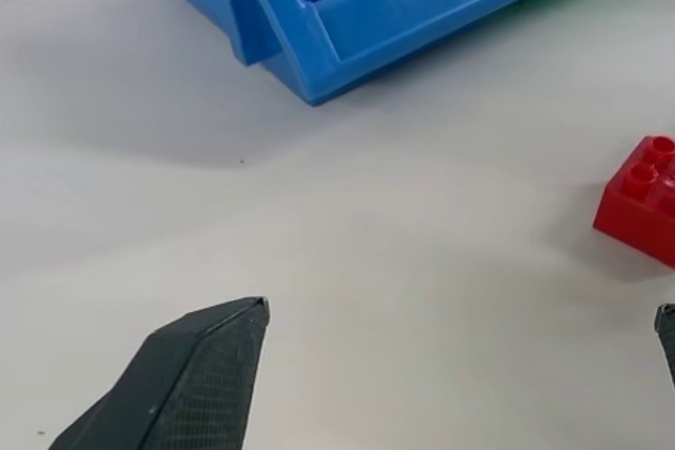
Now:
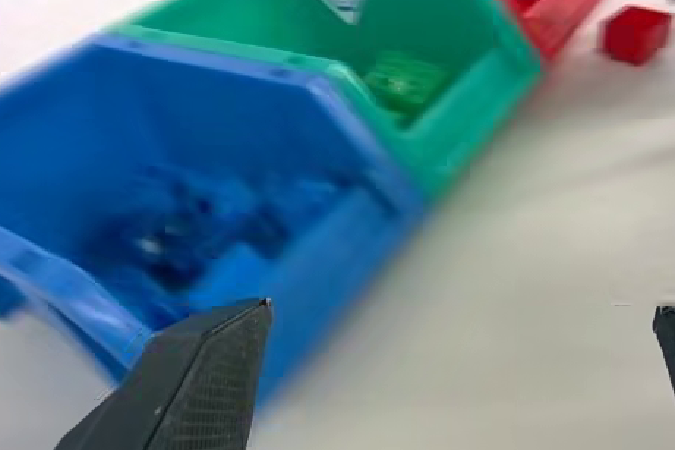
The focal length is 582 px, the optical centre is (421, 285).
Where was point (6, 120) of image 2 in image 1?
out of view
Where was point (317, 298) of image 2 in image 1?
[427, 11]
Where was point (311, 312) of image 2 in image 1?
[418, 21]
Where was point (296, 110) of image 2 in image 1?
out of view
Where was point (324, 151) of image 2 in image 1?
out of view
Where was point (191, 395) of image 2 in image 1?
on the gripper
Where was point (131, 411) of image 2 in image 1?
on the gripper
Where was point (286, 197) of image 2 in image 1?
out of view
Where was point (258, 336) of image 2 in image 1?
on the gripper
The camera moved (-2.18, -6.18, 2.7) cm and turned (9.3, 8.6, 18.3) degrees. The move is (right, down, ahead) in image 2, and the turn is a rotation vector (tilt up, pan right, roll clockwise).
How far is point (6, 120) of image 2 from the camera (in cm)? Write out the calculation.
Same point in image 1: out of view, so can't triangulate
Estimated depth ~ 23.3 cm
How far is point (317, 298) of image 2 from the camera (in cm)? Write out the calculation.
Same point in image 1: (427, 11)
Lens distortion: small
With the camera's turn undone = (427, 11) rotated by (-9.3, -8.6, -18.3) degrees = (274, 138)
Shift in y = 138 - 298 = -160 px
Pixels from centre = 138 - 285 = -147 px
Depth = (focal length * move down - pixels from centre * move ahead) / shift = (582 * (-6.18) - (-147) * 2.7) / (-160) = (-3596.76 - (-396.9)) / (-160) = -3199.86 / (-160) = 20.0 cm
